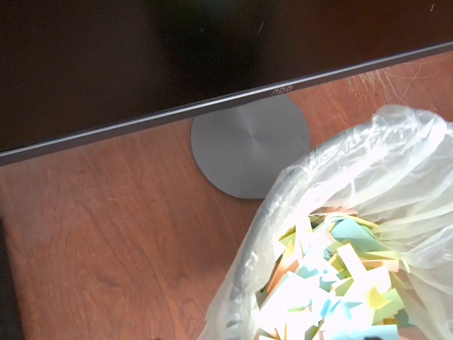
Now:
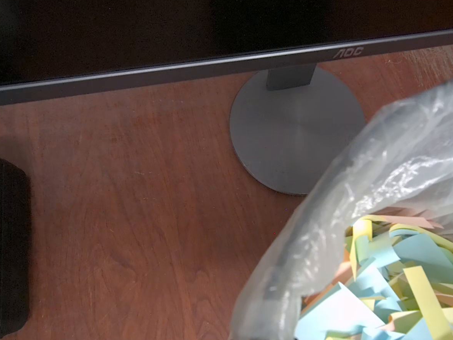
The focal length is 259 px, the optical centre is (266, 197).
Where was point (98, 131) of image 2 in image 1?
[65, 165]
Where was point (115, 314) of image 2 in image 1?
[109, 328]
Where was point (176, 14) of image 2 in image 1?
[142, 85]
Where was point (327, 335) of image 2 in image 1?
[288, 311]
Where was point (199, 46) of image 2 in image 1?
[162, 103]
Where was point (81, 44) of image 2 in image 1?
[65, 116]
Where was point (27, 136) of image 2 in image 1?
out of view
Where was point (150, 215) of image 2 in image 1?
[128, 236]
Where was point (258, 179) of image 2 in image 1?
[223, 190]
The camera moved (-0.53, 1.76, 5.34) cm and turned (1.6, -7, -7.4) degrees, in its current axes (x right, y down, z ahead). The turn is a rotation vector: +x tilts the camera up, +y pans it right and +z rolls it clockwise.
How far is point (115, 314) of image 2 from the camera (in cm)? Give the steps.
Same point in image 1: (109, 328)
Lens distortion: small, but non-square pixels can throw off triangulation
Depth ~ 29.8 cm
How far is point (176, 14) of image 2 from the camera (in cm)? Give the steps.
Same point in image 1: (142, 85)
Lens distortion: small, but non-square pixels can throw off triangulation
Depth ~ 14.8 cm
